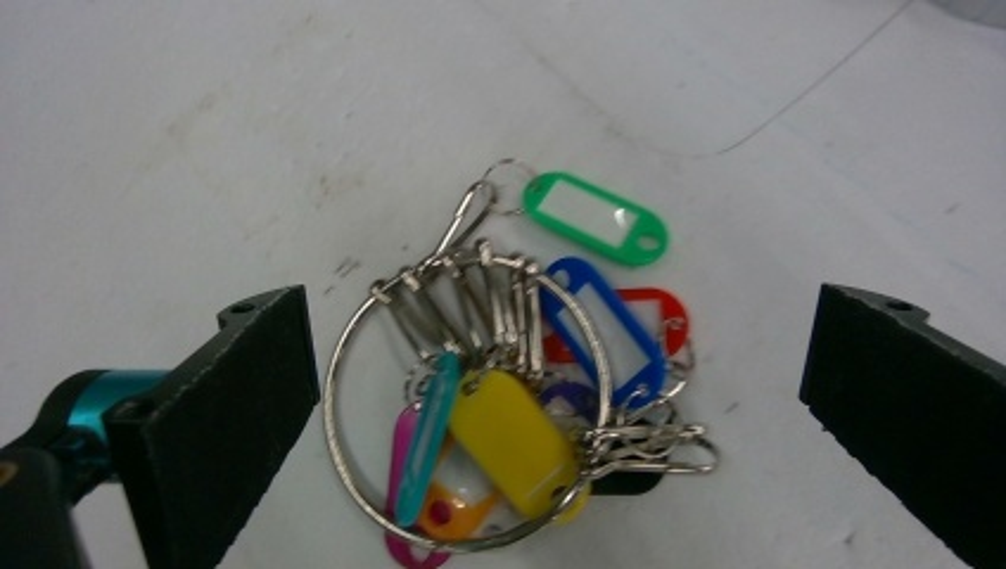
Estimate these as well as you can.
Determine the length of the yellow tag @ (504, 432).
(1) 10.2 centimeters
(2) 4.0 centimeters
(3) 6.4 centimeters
2
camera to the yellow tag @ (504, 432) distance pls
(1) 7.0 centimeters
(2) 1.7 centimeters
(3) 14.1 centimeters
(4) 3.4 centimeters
3
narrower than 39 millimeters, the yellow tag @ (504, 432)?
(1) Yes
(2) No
1
